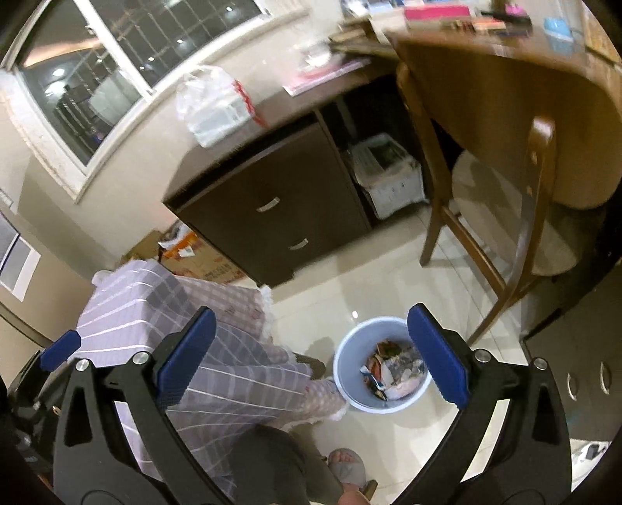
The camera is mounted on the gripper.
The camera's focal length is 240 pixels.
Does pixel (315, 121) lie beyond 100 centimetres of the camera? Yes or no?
No
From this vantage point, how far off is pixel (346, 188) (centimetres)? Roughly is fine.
79 centimetres
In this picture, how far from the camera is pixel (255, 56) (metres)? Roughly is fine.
0.74 metres
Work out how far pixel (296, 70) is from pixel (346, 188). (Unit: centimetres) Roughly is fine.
57 centimetres
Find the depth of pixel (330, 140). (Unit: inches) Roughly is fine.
26 inches
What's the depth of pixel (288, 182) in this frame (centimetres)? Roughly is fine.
73 centimetres
